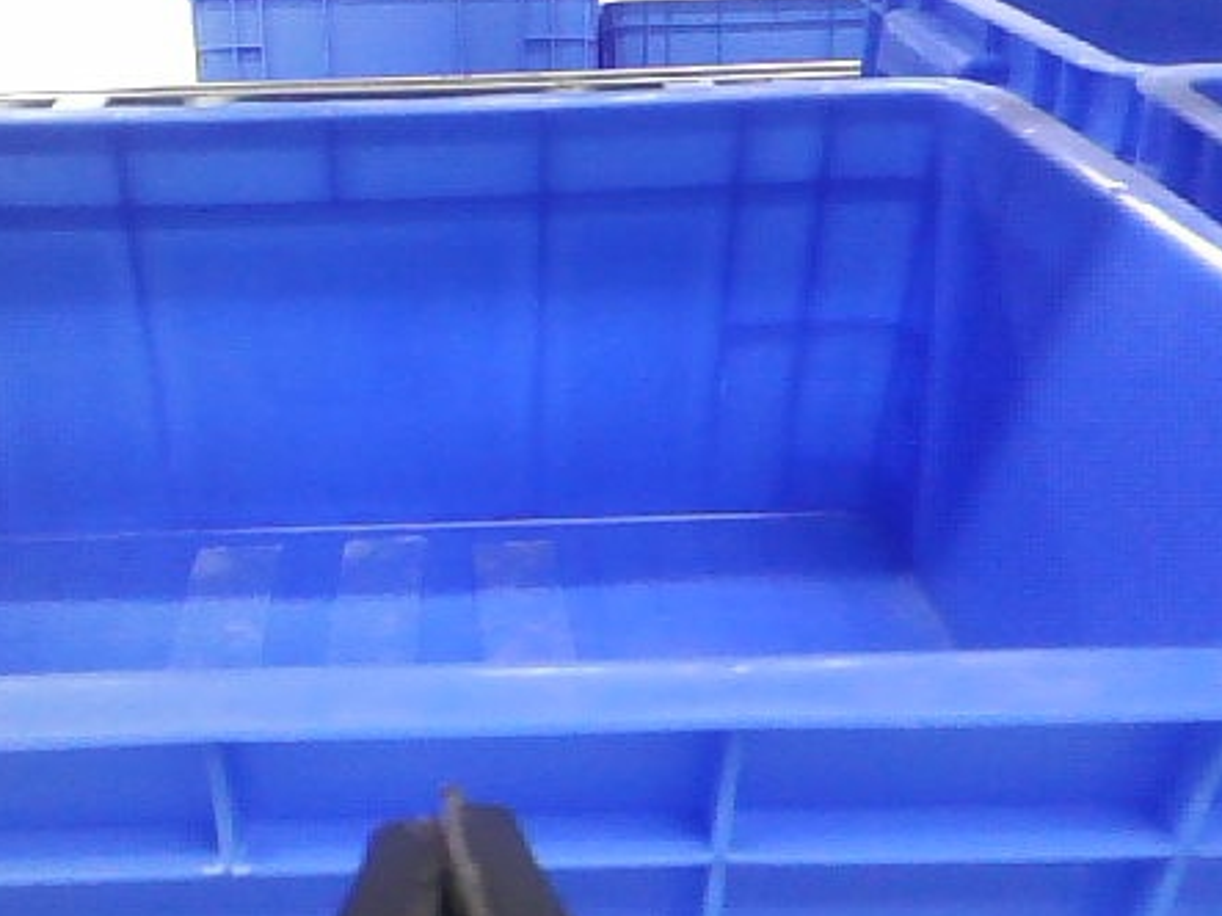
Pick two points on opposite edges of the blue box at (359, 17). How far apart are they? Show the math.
Actual size ≈ 42.0 cm
Endpoints: (195, 23), (598, 10)
Size in pixels = √((598 - 195)² + (23 - 10)²) = 403 px
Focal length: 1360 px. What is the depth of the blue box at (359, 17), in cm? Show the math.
Depth = focal length · actual size / size in pixels = 1360 · 42.0 / 403 = 141.7 cm
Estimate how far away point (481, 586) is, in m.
0.483
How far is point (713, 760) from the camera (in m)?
0.181
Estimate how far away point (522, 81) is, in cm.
111.1
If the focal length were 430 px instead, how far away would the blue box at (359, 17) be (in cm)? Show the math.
Depth = focal length · actual size / size in pixels = 430 · 42.0 / 403 = 44.8 cm
